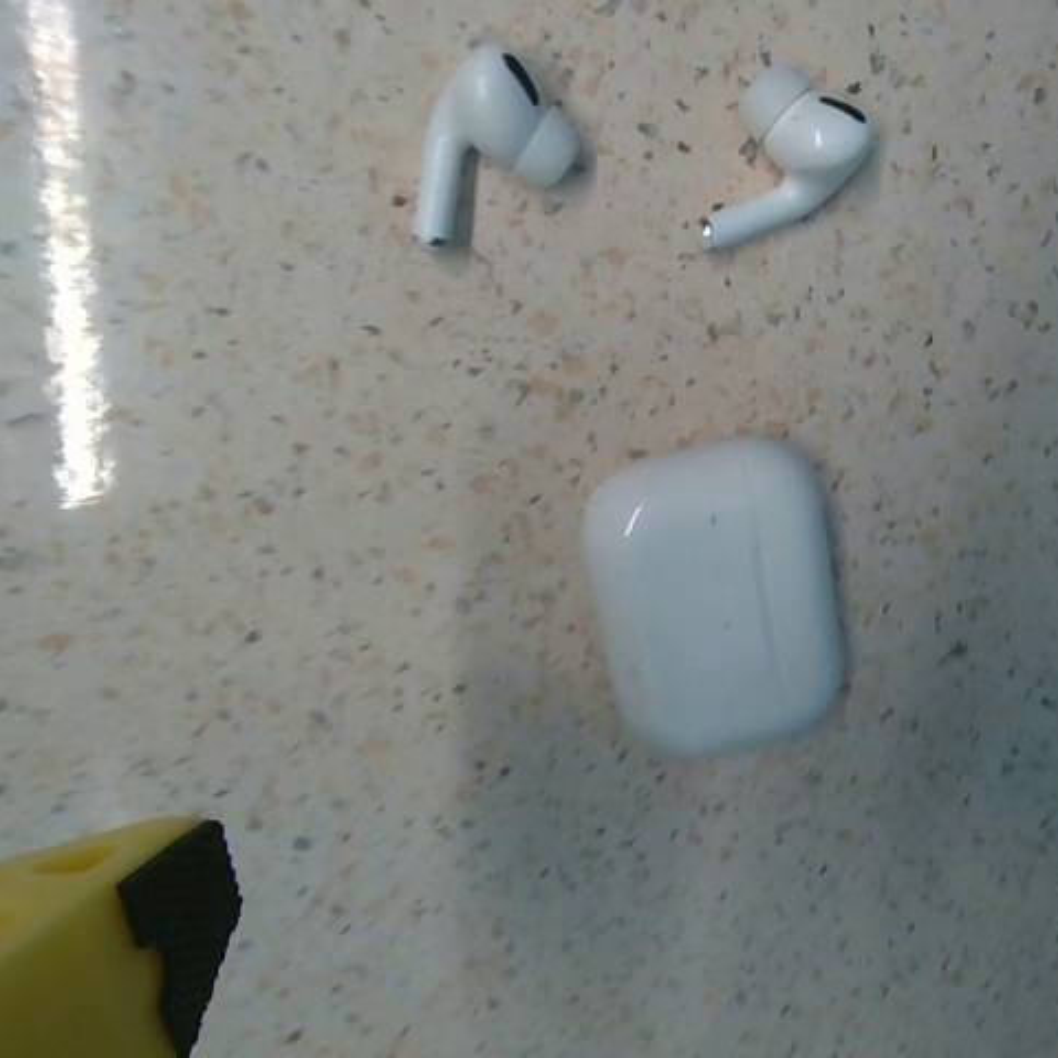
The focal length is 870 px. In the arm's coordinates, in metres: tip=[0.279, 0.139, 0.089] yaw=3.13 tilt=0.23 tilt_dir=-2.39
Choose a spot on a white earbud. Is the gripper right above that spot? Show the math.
White earbud: at (816, 137)
Spot straight below the gripper: (576, 597)
Gap right in the image ~ 0.040 m
Gap up in the image ~ 0.081 m
Image right, in the arm's axes = (cos(yaw), sin(yaw)) = (cos(3.13), sin(3.13)) = (-1.000, 0.012)
Image up, in the arm's axes = (-sin(yaw), cos(yaw)) = (-0.012, -1.000)
Move = gap right * image right + gap up * image up = 0.040 * (-1.000, 0.012) + 0.081 * (-0.012, -1.000) = (-0.041, -0.081) m
Target = tip + move = (0.279, 0.139) + (-0.041, -0.081) = (0.238, 0.058) m
Length of the move = sqrt((-0.041)**2 + (-0.081)**2) = 0.091 m
Lined up (within 0.02 m)? 0.091 >= 0.02, so no
